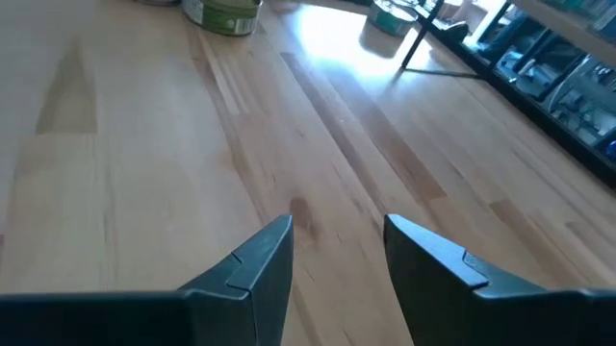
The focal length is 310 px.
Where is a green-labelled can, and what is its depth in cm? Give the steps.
Location: (225, 17)
Edges: (189, 17), (257, 17)
Span in pixels = 257 - 189 = 68 px
Physical span ≈ 7.4 cm
Distance from the camera = focal length * physical span / span in pixels = 310 * 7.4 / 68 = 33.7 cm
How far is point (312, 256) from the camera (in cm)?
19.8
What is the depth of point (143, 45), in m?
0.29
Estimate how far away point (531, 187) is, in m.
0.36
